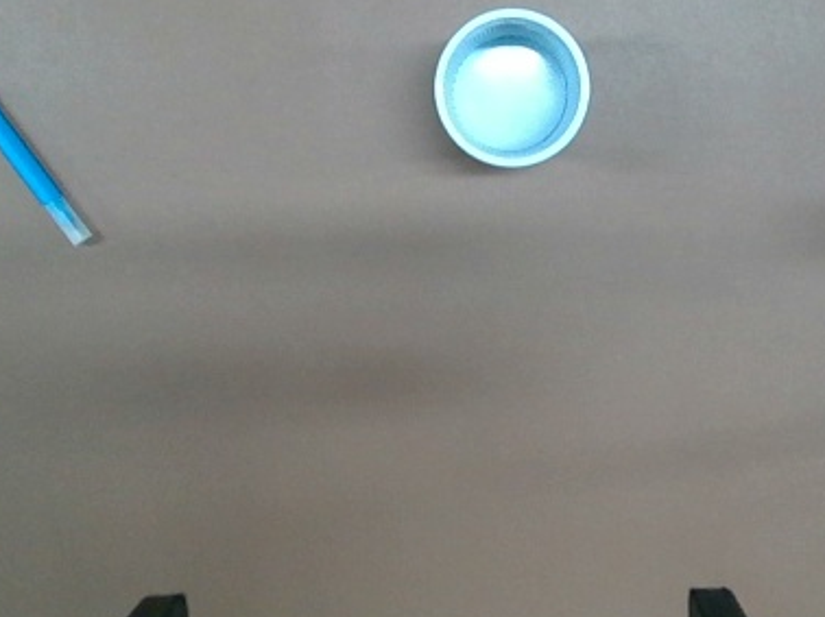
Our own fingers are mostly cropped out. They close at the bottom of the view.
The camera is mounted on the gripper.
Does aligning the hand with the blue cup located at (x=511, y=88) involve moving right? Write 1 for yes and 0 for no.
1
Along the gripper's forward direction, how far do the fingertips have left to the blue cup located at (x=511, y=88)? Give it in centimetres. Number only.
42.0
